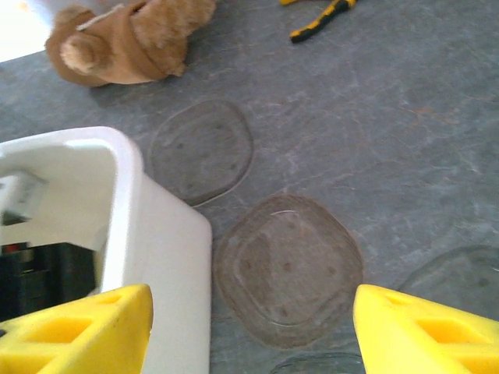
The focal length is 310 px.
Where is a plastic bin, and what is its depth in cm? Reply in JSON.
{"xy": [157, 245], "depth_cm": 24.5}
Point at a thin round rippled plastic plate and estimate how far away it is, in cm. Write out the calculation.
Location: (288, 262)
Endpoints: (244, 217), (335, 325)
Apparent span = sqrt((335 - 244)^2 + (325 - 217)^2) = 141 px
True span ≈ 14.8 cm
Distance from the camera = focal length * true span / apparent span = 310 * 14.8 / 141 = 32.5 cm
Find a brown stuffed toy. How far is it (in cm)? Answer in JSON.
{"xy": [132, 44], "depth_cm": 40.2}
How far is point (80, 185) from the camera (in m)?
0.30
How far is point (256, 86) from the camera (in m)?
0.42
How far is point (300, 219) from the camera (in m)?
0.34
